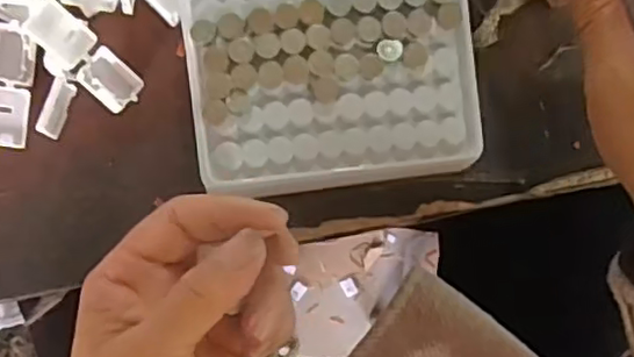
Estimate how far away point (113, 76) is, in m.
0.329
